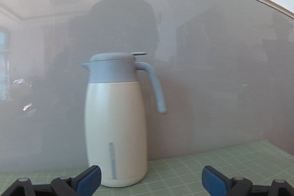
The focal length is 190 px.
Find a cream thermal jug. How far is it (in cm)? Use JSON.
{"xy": [117, 124], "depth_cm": 33.7}
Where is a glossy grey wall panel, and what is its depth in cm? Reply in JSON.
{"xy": [207, 65], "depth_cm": 50.2}
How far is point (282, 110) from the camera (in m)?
0.628
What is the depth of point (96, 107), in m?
0.336
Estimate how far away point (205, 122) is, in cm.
53.5
